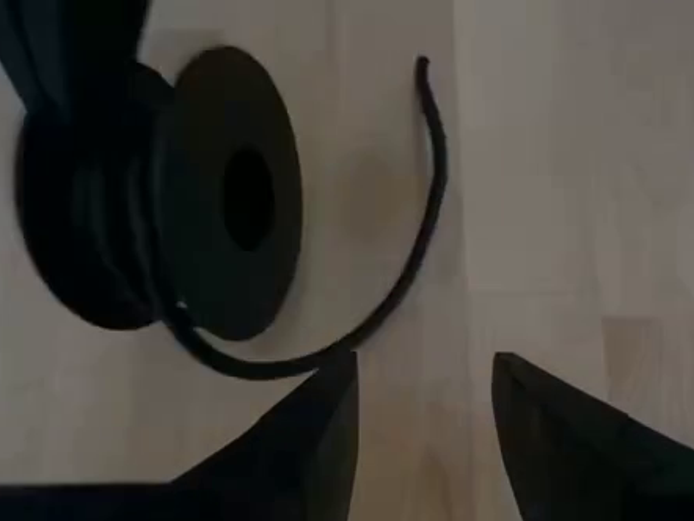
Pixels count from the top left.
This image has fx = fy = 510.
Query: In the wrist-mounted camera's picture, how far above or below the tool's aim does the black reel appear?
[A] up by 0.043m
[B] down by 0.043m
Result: A
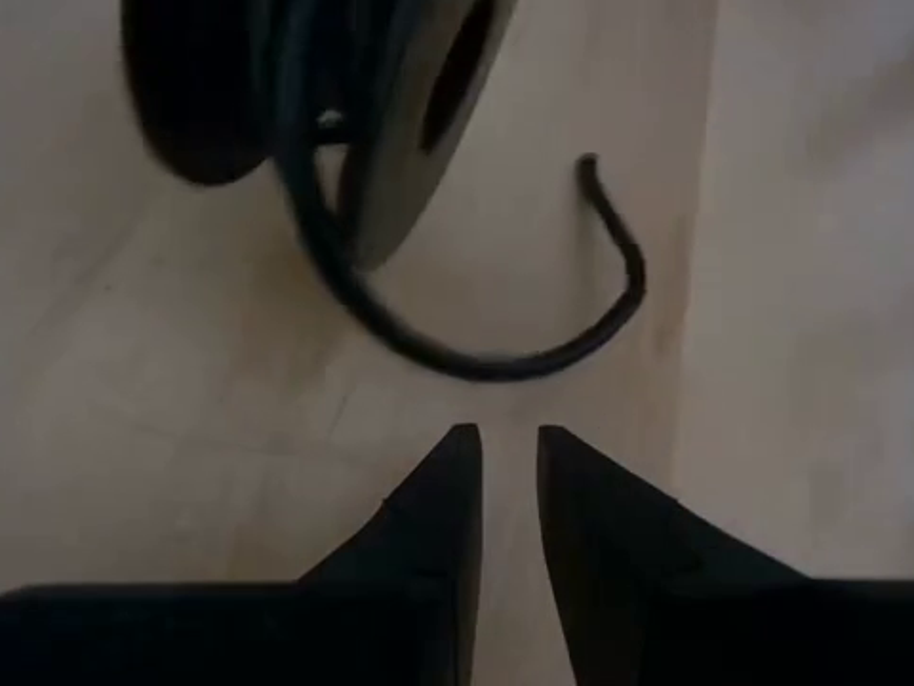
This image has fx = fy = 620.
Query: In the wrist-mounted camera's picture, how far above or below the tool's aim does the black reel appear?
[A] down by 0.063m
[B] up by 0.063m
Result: B
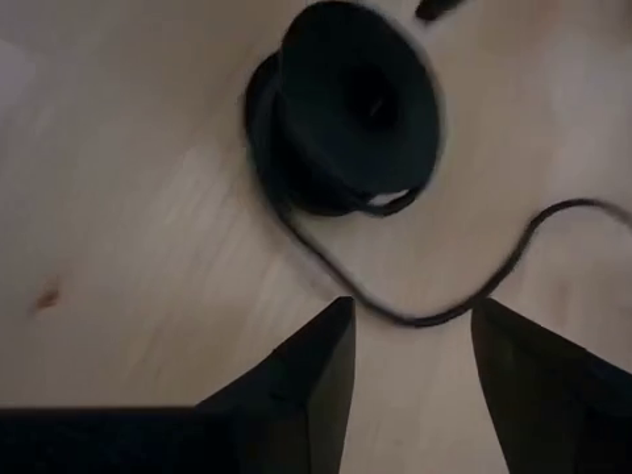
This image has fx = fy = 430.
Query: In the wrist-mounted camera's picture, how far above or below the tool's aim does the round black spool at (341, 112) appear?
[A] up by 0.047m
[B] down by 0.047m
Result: A
